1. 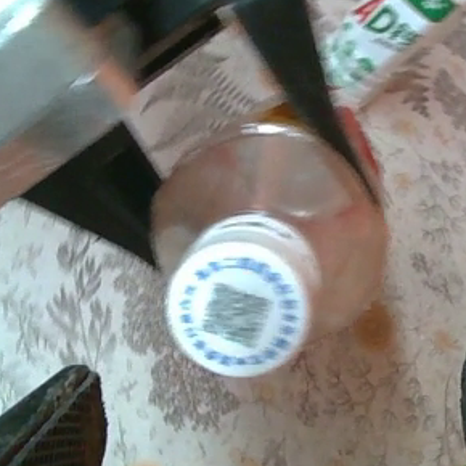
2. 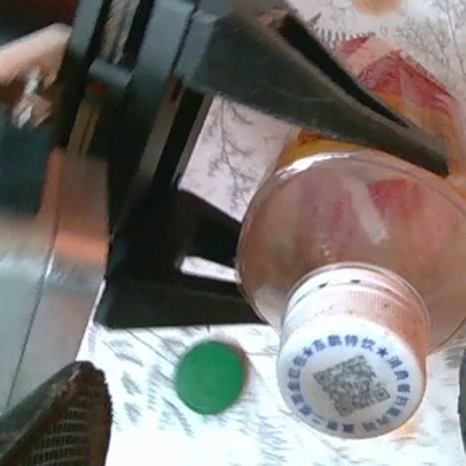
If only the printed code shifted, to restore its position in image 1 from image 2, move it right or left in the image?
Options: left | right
left
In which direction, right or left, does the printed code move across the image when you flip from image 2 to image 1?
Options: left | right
left
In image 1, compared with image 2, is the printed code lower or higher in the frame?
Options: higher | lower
higher
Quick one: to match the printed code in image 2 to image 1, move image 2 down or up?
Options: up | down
up
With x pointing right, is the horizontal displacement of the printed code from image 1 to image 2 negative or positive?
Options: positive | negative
positive
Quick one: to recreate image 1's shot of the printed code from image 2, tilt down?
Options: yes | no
yes
